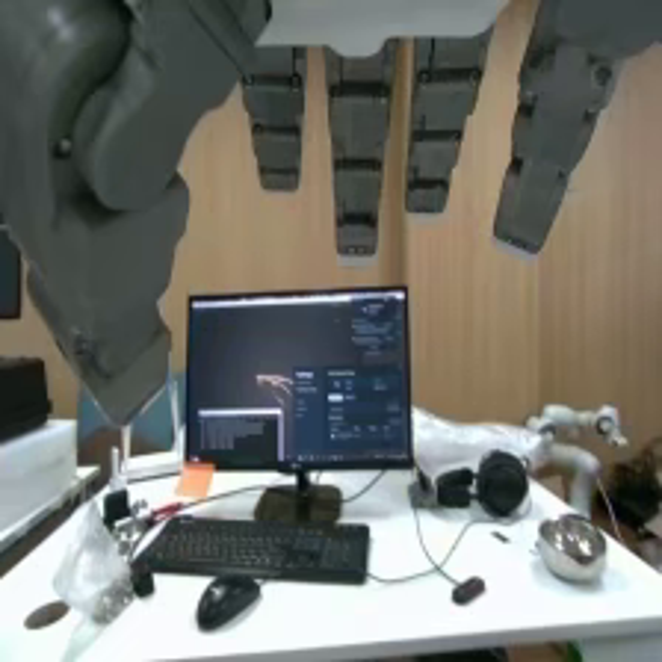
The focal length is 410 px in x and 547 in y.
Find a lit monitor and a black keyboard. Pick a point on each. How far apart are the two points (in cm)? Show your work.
Lit monitor: at (302, 370), depth ≈ 99.0 cm
Black keyboard: at (258, 548), depth ≈ 80.7 cm
Difference across the image ≈ 26.4 cm
Depth difference = 99.0 - 80.7 = 18.3 cm
Distance = √(difference across the image² + depth difference²) = √(26.4² + 18.3²) = 32.1 cm
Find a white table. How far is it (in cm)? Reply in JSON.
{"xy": [430, 622], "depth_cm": 62.9}
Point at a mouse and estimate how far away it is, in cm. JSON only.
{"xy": [229, 601], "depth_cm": 64.5}
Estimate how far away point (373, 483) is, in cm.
110.8
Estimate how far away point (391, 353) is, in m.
0.982
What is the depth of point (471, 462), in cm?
106.0
